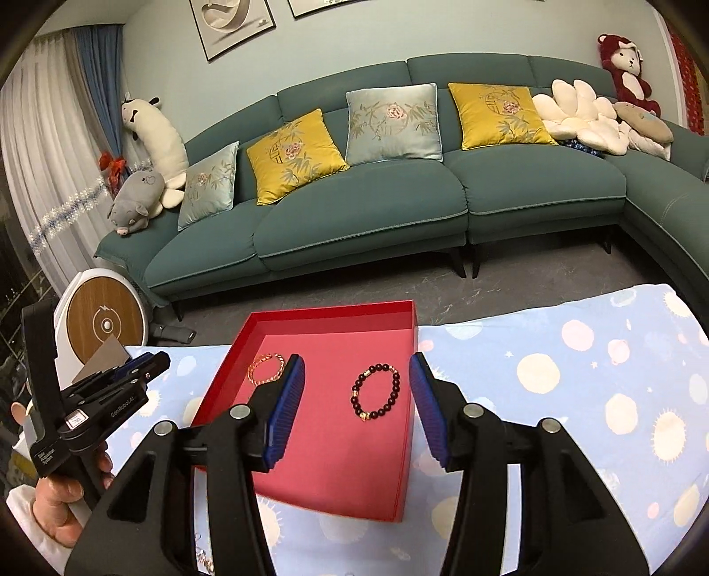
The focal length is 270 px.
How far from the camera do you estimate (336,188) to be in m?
0.928

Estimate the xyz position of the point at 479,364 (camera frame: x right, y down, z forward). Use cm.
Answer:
(13.8, 8.6, 27.3)

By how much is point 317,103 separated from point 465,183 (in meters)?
0.909

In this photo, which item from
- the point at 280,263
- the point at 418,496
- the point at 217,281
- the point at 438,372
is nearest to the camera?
the point at 418,496

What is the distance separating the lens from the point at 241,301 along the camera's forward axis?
1.283 m

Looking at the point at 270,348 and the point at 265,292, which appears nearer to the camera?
the point at 270,348

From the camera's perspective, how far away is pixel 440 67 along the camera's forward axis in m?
0.976

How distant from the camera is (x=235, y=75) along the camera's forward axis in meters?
1.139

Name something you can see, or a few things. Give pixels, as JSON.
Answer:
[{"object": "gold bracelet", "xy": [262, 377]}, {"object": "dark beaded bracelet", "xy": [377, 392]}, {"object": "shallow red box", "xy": [410, 337]}]

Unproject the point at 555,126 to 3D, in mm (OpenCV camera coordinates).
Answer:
(862, -692, 773)

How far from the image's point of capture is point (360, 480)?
8.31 inches

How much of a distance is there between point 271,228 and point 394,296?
0.500 m

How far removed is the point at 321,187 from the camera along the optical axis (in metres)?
0.977

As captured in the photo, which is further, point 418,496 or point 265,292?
point 265,292

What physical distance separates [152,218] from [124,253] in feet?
0.834

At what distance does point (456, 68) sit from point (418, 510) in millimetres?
1566

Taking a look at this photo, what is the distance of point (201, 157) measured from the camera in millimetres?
1363

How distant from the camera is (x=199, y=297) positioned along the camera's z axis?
1450 millimetres
